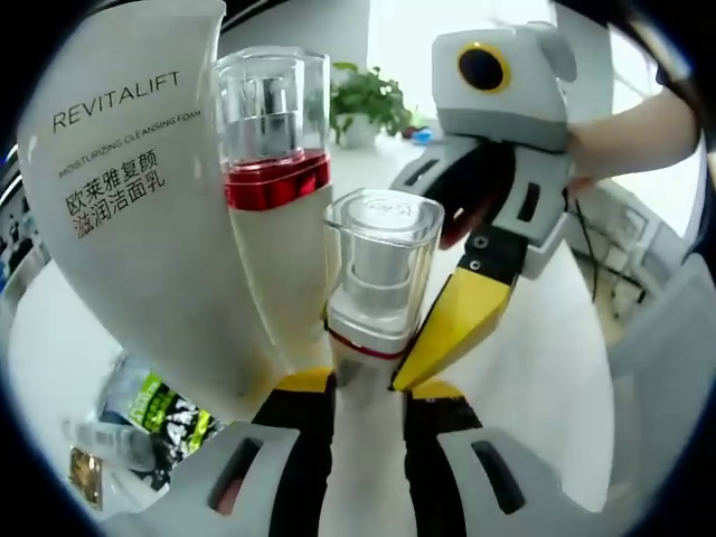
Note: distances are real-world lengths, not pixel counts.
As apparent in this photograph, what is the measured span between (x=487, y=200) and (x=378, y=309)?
10.5cm

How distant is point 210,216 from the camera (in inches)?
2.00

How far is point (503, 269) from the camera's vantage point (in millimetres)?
70

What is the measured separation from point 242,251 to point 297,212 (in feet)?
0.07

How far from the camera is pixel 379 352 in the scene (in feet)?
0.23

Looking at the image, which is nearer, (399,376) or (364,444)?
(399,376)

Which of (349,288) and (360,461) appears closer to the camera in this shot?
(349,288)

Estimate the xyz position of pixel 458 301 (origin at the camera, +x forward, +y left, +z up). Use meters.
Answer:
(0.071, -0.030, -0.011)

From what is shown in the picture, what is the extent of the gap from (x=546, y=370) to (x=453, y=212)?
15.2cm

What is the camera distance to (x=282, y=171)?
6.6cm

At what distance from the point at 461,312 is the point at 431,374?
0.077 ft

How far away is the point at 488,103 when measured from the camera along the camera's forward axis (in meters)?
0.08

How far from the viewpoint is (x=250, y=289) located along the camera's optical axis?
0.08m

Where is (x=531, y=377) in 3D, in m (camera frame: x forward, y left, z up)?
(0.136, -0.131, -0.085)

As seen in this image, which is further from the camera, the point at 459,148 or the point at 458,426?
the point at 459,148

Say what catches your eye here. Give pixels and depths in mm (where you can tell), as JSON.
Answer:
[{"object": "clear square cap", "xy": [379, 278]}, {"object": "tall white Revitalift tube", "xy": [135, 223]}, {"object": "potted plant", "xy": [367, 100], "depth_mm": 624}]

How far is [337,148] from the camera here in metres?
0.76

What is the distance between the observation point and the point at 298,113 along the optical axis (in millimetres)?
66
